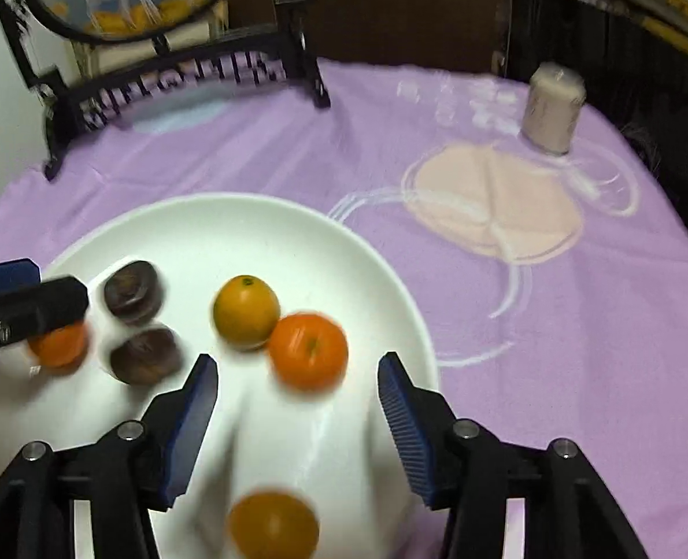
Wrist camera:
(1) depth from camera for the yellow-orange fruit located at (274, 530)
(Unit: cm) No need to be exact.
Solution: 10 cm
(2) Need depth of the surface at (405, 247) from the camera. (Unit: cm) No need to be exact.
Solution: 24 cm
(3) Work out how far the pale cup located at (553, 107) is from the camera's viewpoint. (Unit: cm) No need to be exact.
Solution: 29 cm
(4) Which is closer to where the photo was taken from, the white plate located at (213, 223) or the black carved stand located at (190, 73)?
Solution: The white plate
(5) From the camera, how far is the orange mandarin located at (309, 351), in cm? No need to be exact.
Solution: 15 cm
(6) Distance of the surface at (357, 247) from the lens, in cm? No need to be exact.
Solution: 19 cm
(7) Along the viewing direction, how far away is the surface at (589, 173), in cm? No need to be exact.
Solution: 30 cm
(8) How much distance separates the camera from the surface at (213, 37), in cm? No need to be exact.
Solution: 35 cm
